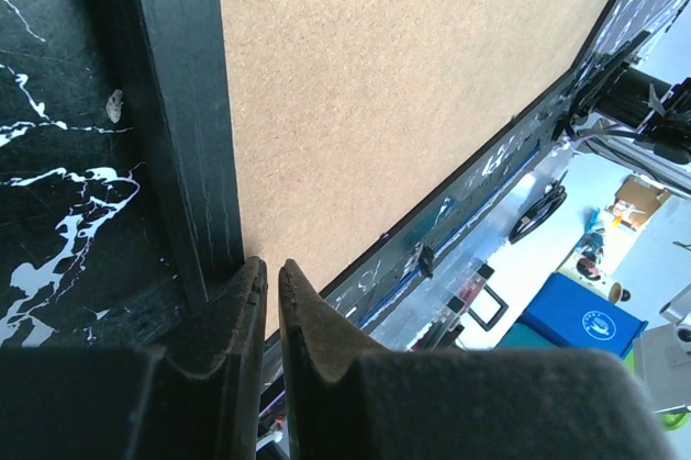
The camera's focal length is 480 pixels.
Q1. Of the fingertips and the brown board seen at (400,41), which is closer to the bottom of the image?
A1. the fingertips

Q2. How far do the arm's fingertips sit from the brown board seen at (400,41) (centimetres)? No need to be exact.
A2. 8

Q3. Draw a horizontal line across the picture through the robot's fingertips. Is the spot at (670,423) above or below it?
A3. below

